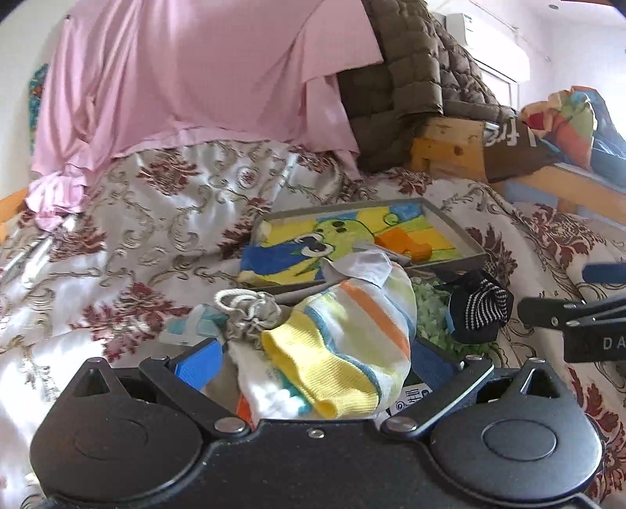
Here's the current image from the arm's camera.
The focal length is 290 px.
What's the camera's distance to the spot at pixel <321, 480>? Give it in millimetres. 45 millimetres
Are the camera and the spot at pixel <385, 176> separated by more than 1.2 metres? nope
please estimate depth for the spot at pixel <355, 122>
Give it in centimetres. 78.2 centimetres
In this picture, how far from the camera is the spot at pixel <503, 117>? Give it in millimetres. 682 millimetres
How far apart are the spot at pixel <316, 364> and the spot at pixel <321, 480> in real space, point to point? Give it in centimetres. 15.2 centimetres
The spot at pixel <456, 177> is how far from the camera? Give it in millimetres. 650 millimetres
